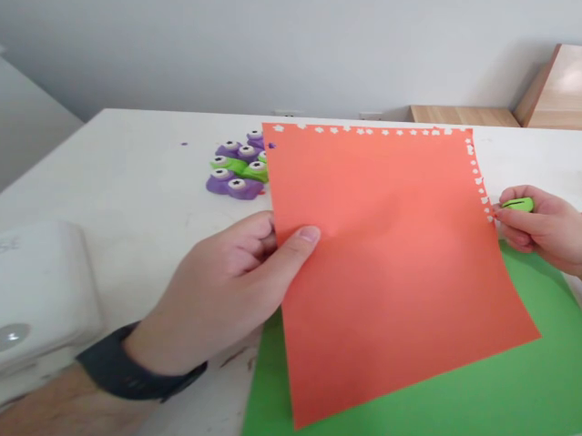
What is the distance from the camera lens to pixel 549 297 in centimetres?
23.6

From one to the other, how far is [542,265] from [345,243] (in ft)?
0.731

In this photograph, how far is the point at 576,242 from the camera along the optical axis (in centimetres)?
18.2

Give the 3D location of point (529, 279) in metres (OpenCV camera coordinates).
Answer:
(0.237, 0.098, 0.248)

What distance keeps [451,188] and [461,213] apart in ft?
0.121

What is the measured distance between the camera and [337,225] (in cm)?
26.2

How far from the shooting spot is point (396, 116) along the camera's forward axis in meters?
0.938

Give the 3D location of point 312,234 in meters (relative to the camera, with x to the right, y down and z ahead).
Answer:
(0.016, 0.018, 0.255)

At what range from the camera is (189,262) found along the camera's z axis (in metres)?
0.242

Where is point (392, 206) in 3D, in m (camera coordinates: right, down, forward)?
(0.086, -0.011, 0.262)

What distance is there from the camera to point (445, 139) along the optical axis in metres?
0.267

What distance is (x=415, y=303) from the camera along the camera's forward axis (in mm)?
249

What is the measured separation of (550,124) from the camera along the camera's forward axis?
0.717 metres

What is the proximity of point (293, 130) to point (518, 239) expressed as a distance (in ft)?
0.841

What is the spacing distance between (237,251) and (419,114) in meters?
0.913

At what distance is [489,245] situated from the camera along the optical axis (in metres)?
0.257
